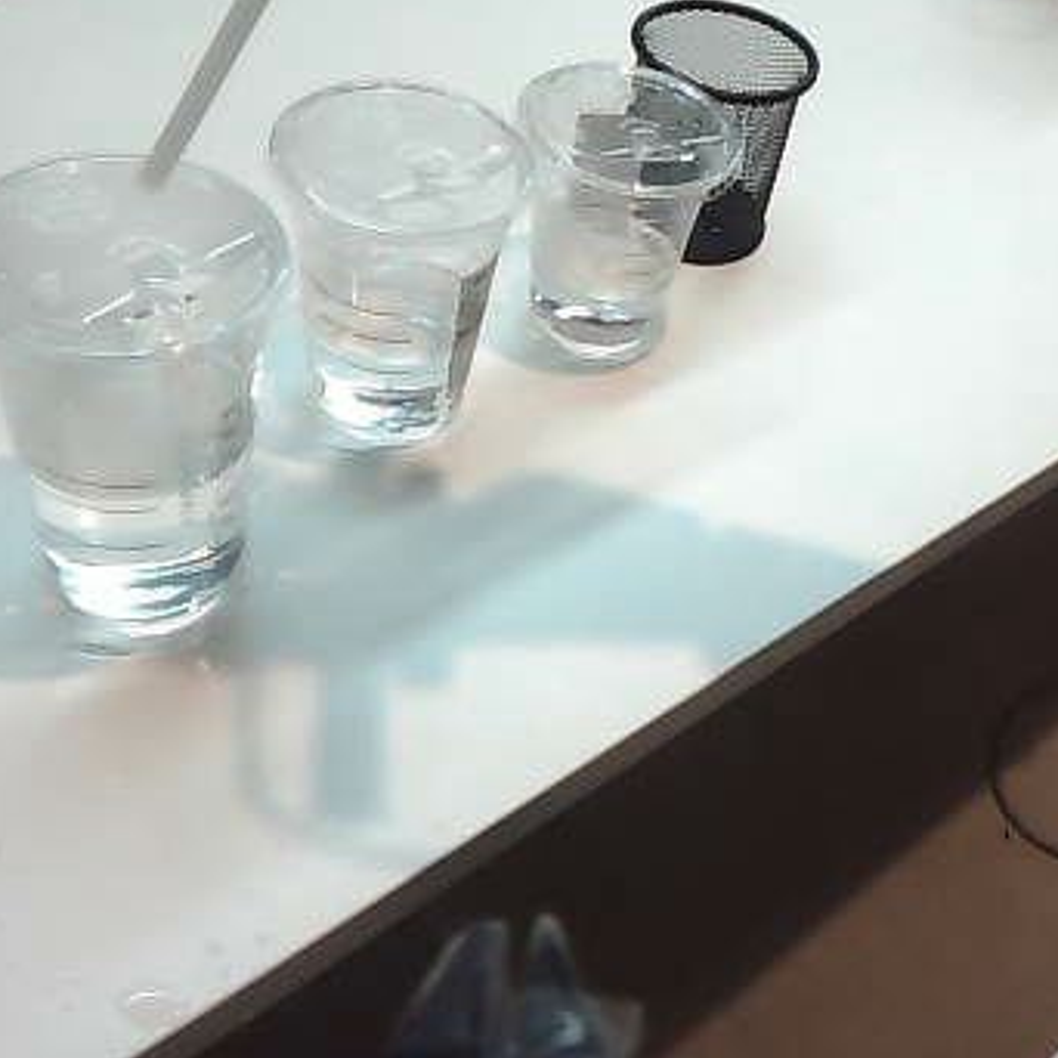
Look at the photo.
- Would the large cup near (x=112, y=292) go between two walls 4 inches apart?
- yes
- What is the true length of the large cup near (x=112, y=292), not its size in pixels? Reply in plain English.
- Based on the photo, the length of the large cup near (x=112, y=292) is estimated at 6.0 inches.
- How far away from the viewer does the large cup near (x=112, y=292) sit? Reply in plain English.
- The large cup near (x=112, y=292) has a depth from the camera of 15.9 inches.
